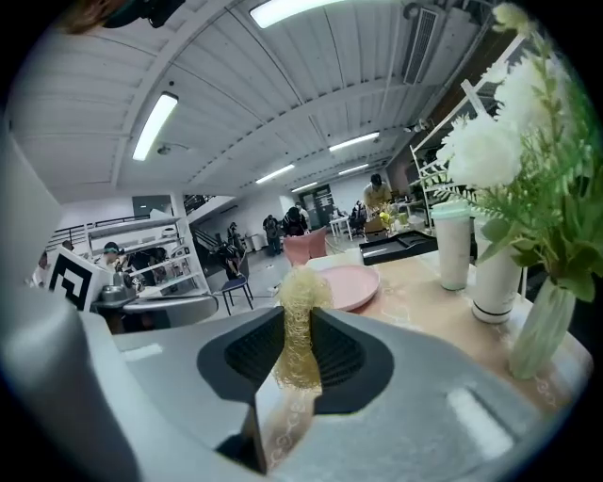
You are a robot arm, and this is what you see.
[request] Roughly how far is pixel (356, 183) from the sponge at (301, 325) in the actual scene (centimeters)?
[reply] about 563.2 cm
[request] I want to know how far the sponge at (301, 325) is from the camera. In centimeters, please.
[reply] about 9.6 cm
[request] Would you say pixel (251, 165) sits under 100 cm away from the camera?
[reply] no
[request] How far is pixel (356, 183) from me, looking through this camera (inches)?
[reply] about 192.0 in
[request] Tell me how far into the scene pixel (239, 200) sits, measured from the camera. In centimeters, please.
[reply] about 502.2 cm
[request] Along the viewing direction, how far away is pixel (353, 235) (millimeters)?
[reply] about 4759 mm
